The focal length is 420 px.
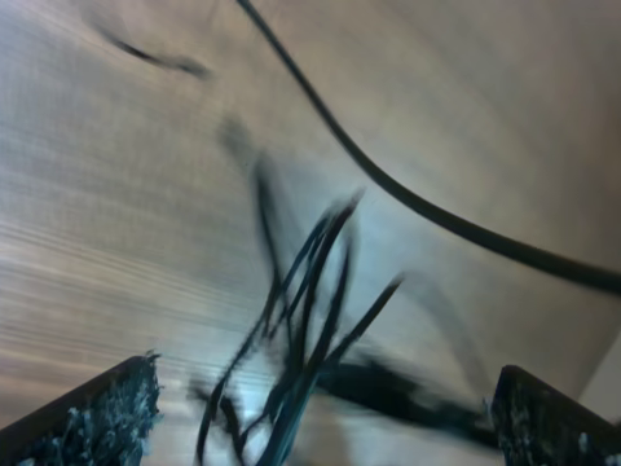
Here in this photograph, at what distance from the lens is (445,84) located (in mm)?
411

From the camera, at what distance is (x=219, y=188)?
0.34 metres

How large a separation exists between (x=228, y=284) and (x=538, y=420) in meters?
0.32

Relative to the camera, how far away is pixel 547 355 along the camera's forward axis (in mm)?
703

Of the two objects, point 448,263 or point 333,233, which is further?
point 448,263

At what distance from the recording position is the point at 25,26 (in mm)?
255

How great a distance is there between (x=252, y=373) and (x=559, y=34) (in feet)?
1.65

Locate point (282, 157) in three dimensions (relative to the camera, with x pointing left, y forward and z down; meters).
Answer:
(0.023, 0.358, -0.064)

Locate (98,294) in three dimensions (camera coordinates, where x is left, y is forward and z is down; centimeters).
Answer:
(16.1, 32.6, 4.7)

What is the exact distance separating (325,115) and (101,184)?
18.4 cm

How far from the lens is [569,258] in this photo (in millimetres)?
629

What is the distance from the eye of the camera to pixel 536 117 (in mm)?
488

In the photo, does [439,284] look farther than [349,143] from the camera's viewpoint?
Yes

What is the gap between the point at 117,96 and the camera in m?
0.29

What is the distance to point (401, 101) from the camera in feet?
1.29

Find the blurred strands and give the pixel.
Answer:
(304, 311)

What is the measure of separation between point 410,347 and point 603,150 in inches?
15.68

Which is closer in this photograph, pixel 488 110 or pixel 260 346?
pixel 260 346
